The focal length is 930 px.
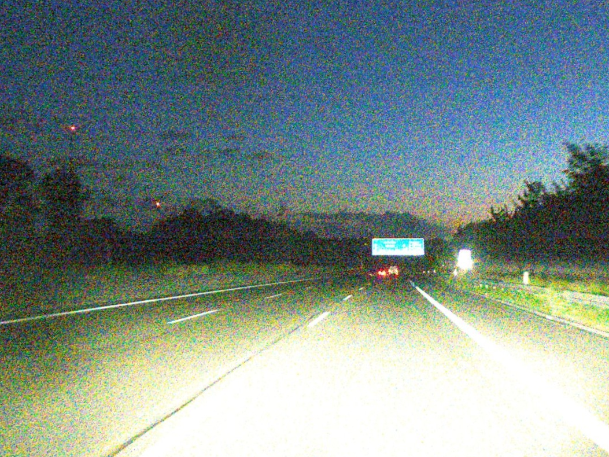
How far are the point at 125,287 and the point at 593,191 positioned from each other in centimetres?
1896

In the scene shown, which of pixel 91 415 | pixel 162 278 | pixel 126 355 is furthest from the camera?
pixel 162 278

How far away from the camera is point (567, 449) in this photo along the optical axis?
7585 millimetres

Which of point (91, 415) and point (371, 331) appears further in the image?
point (371, 331)

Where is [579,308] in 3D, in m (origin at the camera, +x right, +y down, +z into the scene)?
(7.74, 2.12, 25.64)

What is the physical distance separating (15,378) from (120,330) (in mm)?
8465

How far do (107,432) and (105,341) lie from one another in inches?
385

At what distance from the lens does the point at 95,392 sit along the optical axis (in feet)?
36.0

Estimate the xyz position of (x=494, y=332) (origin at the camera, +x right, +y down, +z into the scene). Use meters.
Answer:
(4.40, 2.29, 21.22)

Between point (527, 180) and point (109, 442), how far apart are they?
2132 inches

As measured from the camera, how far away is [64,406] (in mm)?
9972

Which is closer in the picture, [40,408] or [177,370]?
[40,408]

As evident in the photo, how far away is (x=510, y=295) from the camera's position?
128ft

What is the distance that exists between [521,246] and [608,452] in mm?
51271

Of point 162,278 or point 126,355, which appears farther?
point 162,278

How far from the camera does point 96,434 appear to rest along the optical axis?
27.1 feet

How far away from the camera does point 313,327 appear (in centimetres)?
2234

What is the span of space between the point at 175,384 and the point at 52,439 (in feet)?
11.9

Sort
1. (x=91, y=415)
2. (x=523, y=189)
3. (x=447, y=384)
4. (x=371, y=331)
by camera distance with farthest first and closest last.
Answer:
(x=523, y=189)
(x=371, y=331)
(x=447, y=384)
(x=91, y=415)

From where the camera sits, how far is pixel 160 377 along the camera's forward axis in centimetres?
1243

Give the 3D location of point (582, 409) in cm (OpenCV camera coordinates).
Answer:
(299, 186, 980)

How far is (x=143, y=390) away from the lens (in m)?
11.1

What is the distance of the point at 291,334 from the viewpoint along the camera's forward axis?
2016cm
